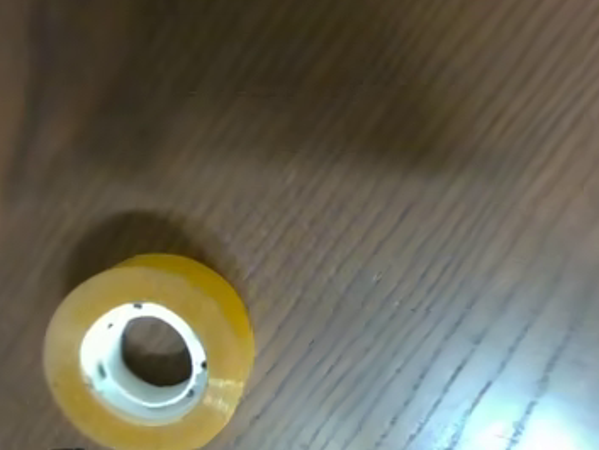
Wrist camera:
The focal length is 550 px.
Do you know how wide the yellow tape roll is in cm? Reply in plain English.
It's about 5.4 centimetres across.
